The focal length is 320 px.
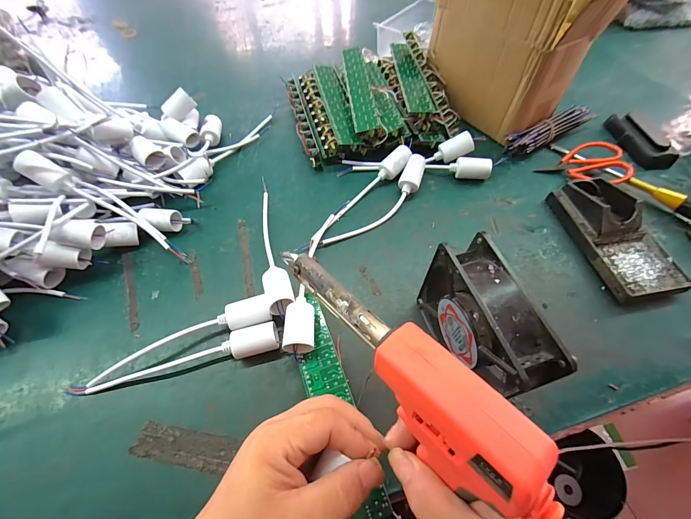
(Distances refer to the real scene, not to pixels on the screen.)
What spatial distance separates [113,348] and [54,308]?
94 millimetres

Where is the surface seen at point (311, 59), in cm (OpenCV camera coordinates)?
(-6.7, -39.9, 64.4)

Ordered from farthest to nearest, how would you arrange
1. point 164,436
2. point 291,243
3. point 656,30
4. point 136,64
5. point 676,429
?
point 676,429, point 656,30, point 136,64, point 291,243, point 164,436

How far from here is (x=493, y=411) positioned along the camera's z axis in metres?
0.136

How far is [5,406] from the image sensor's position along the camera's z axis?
0.309 m

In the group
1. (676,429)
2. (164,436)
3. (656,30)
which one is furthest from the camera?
(676,429)

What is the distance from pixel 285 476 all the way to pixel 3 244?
383mm

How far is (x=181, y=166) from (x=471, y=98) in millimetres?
433

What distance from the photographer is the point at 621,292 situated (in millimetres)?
351

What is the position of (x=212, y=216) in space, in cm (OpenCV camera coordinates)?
(-17.8, -5.8, 43.2)

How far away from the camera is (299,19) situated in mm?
730

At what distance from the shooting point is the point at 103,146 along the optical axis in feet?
1.377

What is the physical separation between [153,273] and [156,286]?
0.063ft

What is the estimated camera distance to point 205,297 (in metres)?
0.366

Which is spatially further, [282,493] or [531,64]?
[531,64]

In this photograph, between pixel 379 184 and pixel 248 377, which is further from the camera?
pixel 379 184

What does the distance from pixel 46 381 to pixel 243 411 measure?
0.661ft

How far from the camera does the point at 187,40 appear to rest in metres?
0.701

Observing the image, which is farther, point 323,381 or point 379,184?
point 379,184

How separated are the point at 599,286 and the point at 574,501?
0.794m

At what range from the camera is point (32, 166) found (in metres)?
0.355

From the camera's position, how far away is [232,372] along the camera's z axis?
0.322 m

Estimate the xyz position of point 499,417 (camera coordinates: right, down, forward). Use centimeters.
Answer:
(6.4, 6.6, 13.4)
